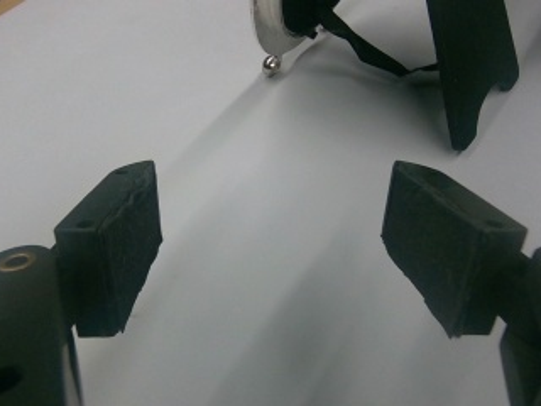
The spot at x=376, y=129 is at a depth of 184 millimeters.
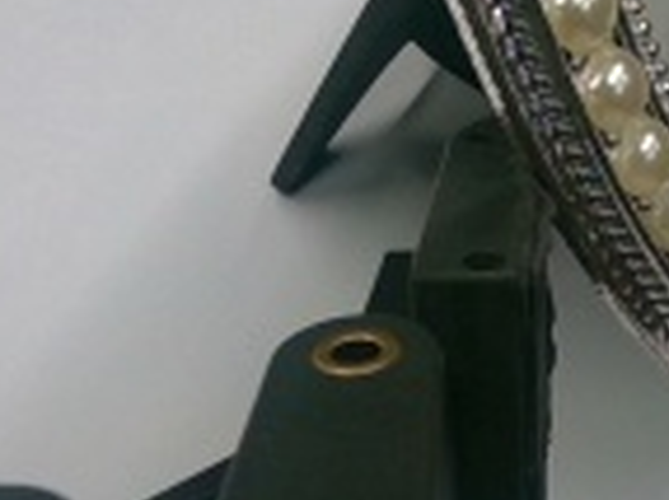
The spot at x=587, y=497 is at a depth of 154 millimeters.
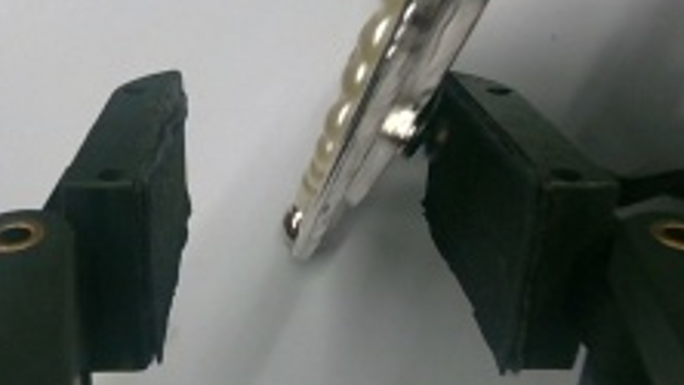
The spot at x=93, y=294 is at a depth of 81 millimeters.
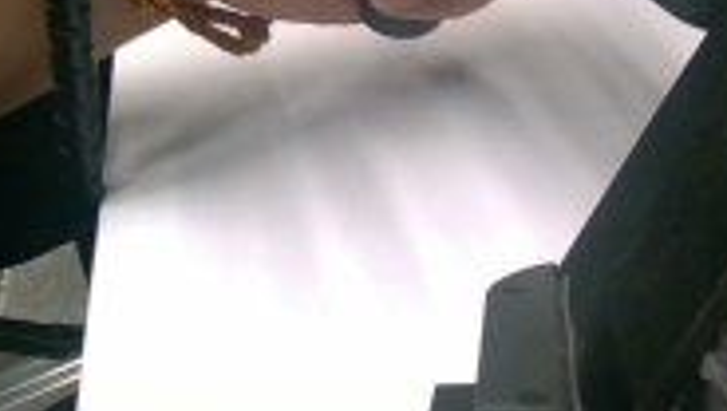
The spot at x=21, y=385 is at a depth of 1279 millimeters.
